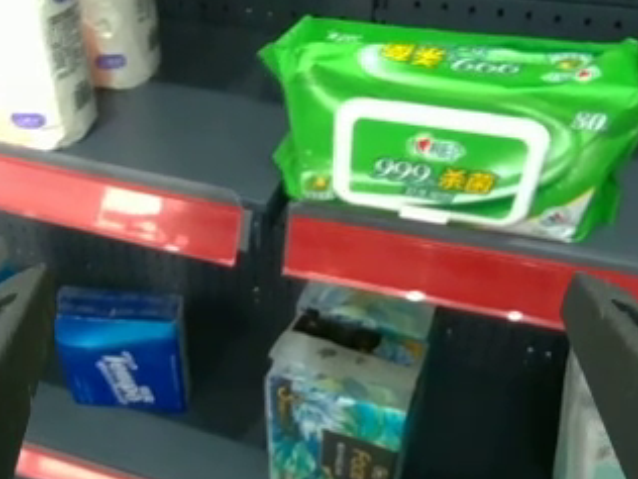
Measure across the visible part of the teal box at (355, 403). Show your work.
Real span ≈ 13.0 cm
Endpoints: (264, 382), (406, 415)
Span in pixels = √((406 - 264)² + (415 - 382)²) = 146 px
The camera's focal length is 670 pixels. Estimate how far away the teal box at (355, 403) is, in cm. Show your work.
Depth = focal length × real span / span in pixels = 670 × 13.0 / 146 = 59.7 cm
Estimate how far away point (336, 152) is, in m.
0.391
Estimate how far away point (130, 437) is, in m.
0.788
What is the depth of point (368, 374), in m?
0.594
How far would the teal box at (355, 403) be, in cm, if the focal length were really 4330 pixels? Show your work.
Depth = focal length × real span / span in pixels = 4330 × 13.0 / 146 = 385.5 cm
